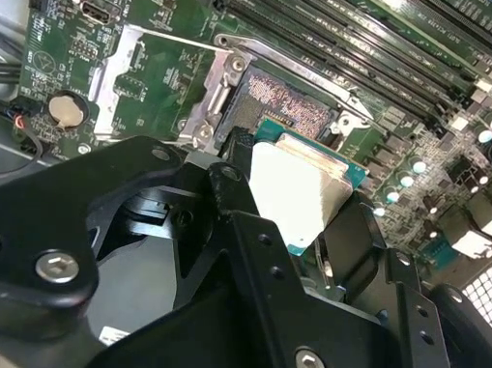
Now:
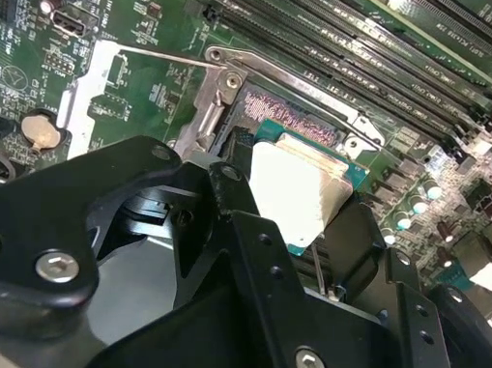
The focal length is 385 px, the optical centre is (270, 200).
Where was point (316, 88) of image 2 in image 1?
[312, 71]
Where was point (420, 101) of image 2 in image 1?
[405, 83]
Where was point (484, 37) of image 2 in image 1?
[460, 25]
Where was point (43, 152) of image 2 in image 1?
[66, 130]
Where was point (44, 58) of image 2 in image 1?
[71, 44]
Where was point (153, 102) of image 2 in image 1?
[166, 85]
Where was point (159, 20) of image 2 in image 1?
[173, 10]
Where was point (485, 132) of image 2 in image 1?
[463, 111]
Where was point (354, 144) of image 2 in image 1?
[346, 122]
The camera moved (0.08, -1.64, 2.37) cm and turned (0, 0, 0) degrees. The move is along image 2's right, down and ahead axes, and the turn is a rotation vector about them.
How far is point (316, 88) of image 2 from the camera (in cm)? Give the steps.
Same point in image 1: (312, 71)
Lens distortion: small
Corrected for the turn = (312, 71) rotated by (0, 0, 0) degrees = (312, 71)
Parallax in y = 71 − 88 = -17 px
Pixels from centre = 71 − 200 = -129 px
Depth = (focal length × move down − pixels from centre × move ahead) ÷ parallax = (385 × (-1.64) − (-129) × 2.37) ÷ (-17) = (-631.4 − (-305.73)) ÷ (-17) = -325.67 ÷ (-17) = 19.2 cm
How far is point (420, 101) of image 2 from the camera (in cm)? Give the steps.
Same point in image 1: (405, 83)
Lens distortion: small
Corrected for the turn = (405, 83) rotated by (0, 0, 0) degrees = (405, 83)
Parallax in y = 83 − 101 = -18 px
Pixels from centre = 83 − 200 = -117 px
Depth = (focal length × move down − pixels from centre × move ahead) ÷ parallax = (385 × (-1.64) − (-117) × 2.37) ÷ (-18) = (-631.4 − (-277.29)) ÷ (-18) = -354.11 ÷ (-18) = 19.7 cm
